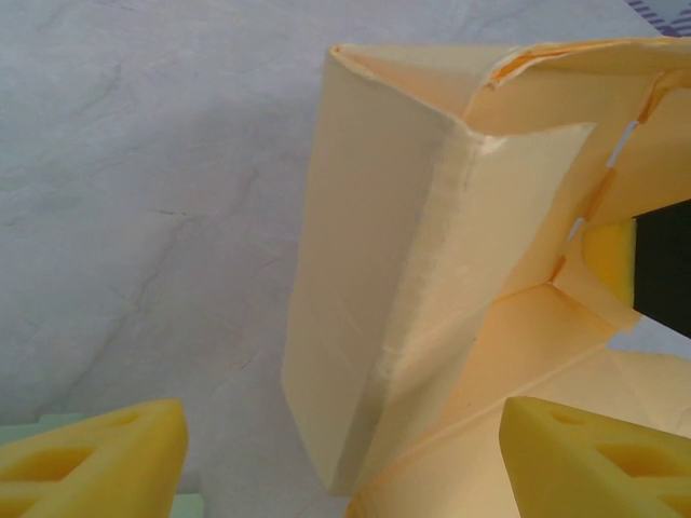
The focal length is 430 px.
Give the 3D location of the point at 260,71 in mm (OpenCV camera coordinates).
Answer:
(-66, -157, 352)

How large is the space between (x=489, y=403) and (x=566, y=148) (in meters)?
0.103

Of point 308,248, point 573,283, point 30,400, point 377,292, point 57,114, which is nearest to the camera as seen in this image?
point 377,292

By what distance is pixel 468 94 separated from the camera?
0.206 ft

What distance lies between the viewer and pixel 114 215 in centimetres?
27.4

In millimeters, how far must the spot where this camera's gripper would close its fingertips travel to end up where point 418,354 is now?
22

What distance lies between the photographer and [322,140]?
0.090 m

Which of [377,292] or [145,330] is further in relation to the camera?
[145,330]

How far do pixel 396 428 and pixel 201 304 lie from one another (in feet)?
0.596

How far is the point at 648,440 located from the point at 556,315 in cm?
13.1

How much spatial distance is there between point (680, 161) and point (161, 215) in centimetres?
27.7

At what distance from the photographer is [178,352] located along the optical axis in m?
0.246

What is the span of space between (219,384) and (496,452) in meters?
0.159

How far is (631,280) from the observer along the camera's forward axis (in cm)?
15.7

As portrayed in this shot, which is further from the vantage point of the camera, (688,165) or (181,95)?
(181,95)

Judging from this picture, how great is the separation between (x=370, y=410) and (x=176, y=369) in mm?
180

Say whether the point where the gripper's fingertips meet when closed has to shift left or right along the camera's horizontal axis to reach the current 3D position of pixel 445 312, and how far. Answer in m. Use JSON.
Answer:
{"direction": "right", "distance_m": 0.020}

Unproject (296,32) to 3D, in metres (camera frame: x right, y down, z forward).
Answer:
(-0.039, -0.205, 0.380)

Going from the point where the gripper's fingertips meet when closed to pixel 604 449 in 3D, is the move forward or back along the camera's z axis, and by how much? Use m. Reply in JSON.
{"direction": "back", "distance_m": 0.024}

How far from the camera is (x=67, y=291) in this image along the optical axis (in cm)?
24.9

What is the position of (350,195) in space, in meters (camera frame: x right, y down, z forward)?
(0.002, -0.013, 0.084)

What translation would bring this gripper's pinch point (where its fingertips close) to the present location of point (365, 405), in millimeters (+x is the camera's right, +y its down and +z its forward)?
(5, -3, 1)

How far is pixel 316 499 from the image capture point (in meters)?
0.227

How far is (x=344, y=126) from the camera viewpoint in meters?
0.082

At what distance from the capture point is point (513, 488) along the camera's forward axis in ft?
0.292

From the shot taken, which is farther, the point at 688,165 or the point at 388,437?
the point at 688,165

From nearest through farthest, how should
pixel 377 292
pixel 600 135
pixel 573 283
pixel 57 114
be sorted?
1. pixel 377 292
2. pixel 600 135
3. pixel 573 283
4. pixel 57 114
